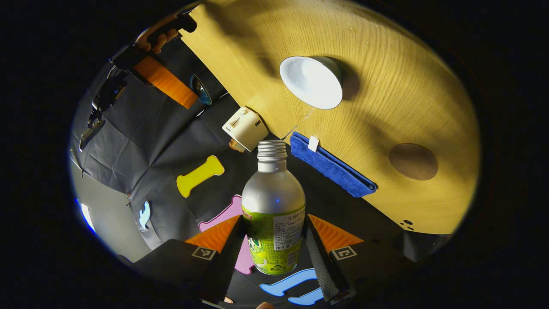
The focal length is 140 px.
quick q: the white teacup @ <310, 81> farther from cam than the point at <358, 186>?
No

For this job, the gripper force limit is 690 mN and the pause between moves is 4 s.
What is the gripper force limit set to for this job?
690 mN

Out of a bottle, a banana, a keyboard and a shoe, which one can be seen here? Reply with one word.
Bottle

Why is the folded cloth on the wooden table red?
It's blue, not red.

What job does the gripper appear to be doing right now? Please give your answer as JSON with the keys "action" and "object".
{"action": "holding or grasping", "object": "metal bottle with a green label"}

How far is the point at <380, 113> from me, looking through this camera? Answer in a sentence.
The point at <380, 113> has a depth from the camera of 141 millimeters.

